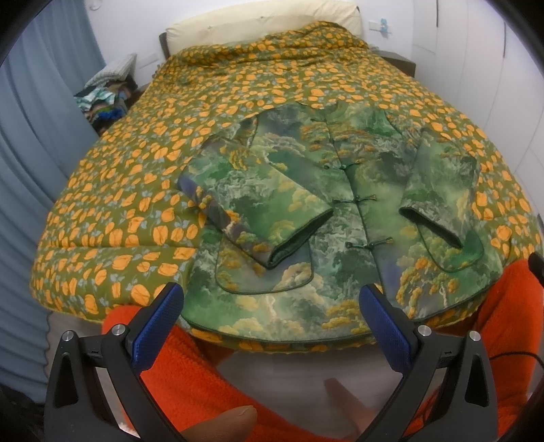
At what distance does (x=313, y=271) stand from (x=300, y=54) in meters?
1.444

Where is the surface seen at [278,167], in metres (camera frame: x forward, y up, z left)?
(0.425, 0.120, -0.019)

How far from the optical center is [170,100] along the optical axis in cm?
90.4

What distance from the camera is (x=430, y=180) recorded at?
0.344 m

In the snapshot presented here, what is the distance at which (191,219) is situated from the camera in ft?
1.354

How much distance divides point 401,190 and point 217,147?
39.9 centimetres

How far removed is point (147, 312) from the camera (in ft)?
0.267

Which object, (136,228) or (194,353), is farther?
(136,228)

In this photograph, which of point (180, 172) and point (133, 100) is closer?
point (180, 172)

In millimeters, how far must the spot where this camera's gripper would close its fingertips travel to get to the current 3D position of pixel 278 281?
164

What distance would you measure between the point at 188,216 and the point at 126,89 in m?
2.302

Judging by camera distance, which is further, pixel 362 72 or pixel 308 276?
pixel 362 72

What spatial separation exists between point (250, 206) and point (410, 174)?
345 millimetres

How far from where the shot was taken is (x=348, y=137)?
467 millimetres

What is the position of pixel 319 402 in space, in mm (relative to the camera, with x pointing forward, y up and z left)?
(571, -677, -190)

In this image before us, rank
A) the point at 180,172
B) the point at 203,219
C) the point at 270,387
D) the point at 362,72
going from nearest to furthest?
the point at 203,219
the point at 180,172
the point at 270,387
the point at 362,72

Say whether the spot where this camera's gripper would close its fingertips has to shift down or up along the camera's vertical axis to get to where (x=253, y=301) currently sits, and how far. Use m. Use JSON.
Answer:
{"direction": "down", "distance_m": 0.069}

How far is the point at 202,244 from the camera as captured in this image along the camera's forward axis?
0.345 m

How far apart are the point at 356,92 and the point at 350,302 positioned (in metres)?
0.778

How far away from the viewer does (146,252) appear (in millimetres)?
369

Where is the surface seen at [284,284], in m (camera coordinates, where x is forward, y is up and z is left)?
(0.284, -0.083, -0.021)

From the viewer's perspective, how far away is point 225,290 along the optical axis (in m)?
0.280

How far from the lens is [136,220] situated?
1.406 feet

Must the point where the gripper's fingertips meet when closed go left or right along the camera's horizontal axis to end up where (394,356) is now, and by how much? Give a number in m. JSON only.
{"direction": "right", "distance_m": 0.054}

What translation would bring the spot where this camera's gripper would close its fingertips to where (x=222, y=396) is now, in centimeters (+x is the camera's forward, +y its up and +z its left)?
(4.5, -16.2, 5.4)

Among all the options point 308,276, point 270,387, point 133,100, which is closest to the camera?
point 308,276

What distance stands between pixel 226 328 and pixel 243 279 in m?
0.075
